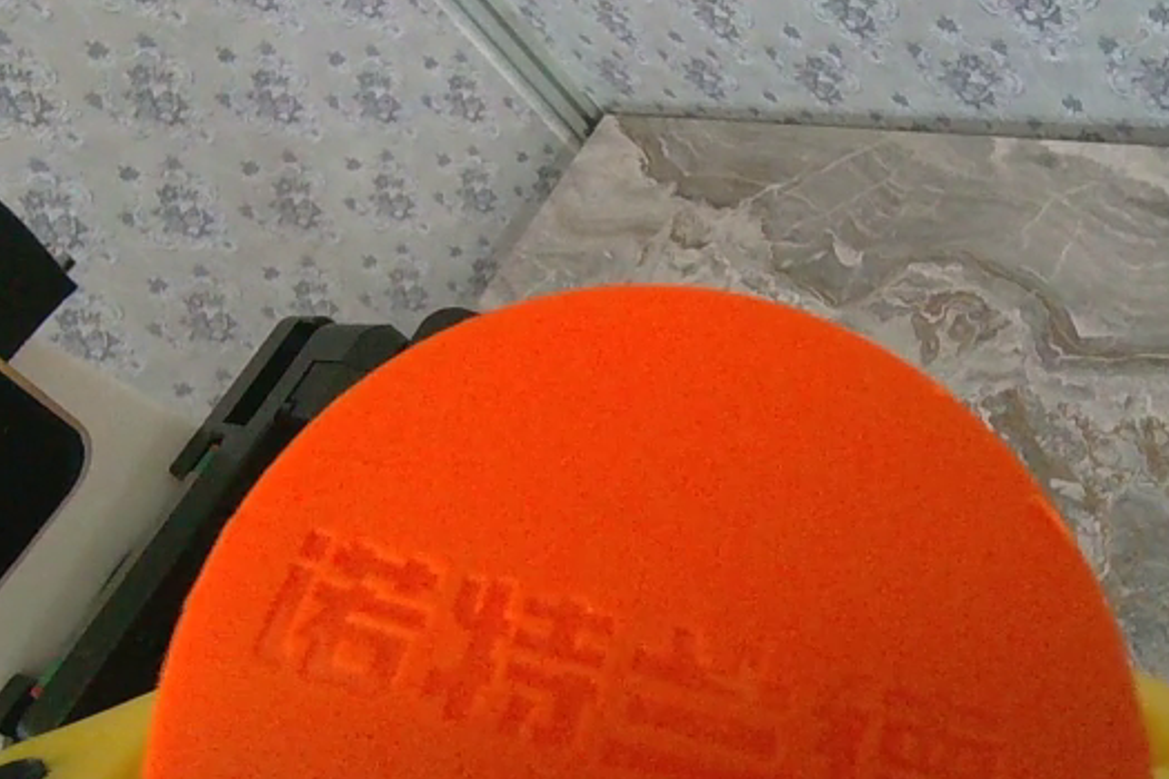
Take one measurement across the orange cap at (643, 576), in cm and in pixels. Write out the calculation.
Actual size ≈ 5.3 cm
Endpoints: (203, 576), (1092, 576)
Size in the image = 1092 − 203 = 889 px
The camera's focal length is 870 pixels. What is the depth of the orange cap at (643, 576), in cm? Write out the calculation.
Distance from the camera = focal length × actual size ÷ size in the image = 870 × 5.3 ÷ 889 = 5.2 cm
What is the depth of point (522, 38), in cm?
80.5
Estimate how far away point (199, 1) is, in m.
0.647
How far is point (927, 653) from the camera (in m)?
0.051
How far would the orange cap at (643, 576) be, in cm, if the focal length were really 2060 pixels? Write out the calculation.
Distance from the camera = focal length × actual size ÷ size in the image = 2060 × 5.3 ÷ 889 = 12.3 cm
